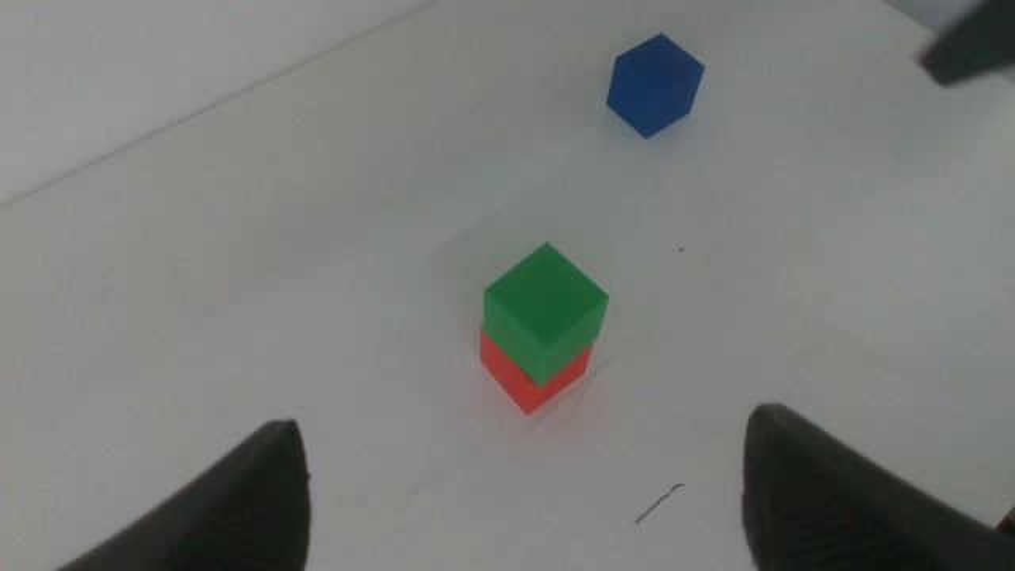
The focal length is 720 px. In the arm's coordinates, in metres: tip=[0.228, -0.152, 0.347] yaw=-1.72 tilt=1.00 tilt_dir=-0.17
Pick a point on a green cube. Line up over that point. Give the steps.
Green cube: at (544, 302)
Spot straight below the gripper: below the image
Offset right in the image: about 0.019 m
Offset up in the image: about 0.173 m
Image right, in the arm's axes = (cos(yaw), sin(yaw)) = (cos(-1.72), sin(-1.72)) = (-0.149, -0.989)
Image up, in the arm's axes = (-sin(yaw), cos(yaw)) = (0.989, -0.149)
Move = offset right * image right + offset up * image up = 0.019 * (-0.149, -0.989) + 0.173 * (0.989, -0.149) = (0.168, -0.045) m
Goal = tip + move = (0.228, -0.152) + (0.168, -0.045) = (0.396, -0.197) m
Length of the move = sqrt(0.168^2 + (-0.045)^2) = 0.174 m
Lined up before moving (within 0.02 m)? 0.174 >= 0.02, so no
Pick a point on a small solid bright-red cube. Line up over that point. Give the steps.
Small solid bright-red cube: at (530, 395)
Spot straight below the gripper: below the image
Offset right in the image: about 0.012 m
Offset up in the image: about 0.157 m
Image right, in the arm's axes = (cos(yaw), sin(yaw)) = (cos(-1.72), sin(-1.72)) = (-0.149, -0.989)
Image up, in the arm's axes = (-sin(yaw), cos(yaw)) = (0.989, -0.149)
Move = offset right * image right + offset up * image up = 0.012 * (-0.149, -0.989) + 0.157 * (0.989, -0.149) = (0.153, -0.035) m
Goal = tip + move = (0.228, -0.152) + (0.153, -0.035) = (0.381, -0.187) m
Length of the move = sqrt(0.153^2 + (-0.035)^2) = 0.157 m
Lined up before moving (within 0.02 m)? 0.157 >= 0.02, so no
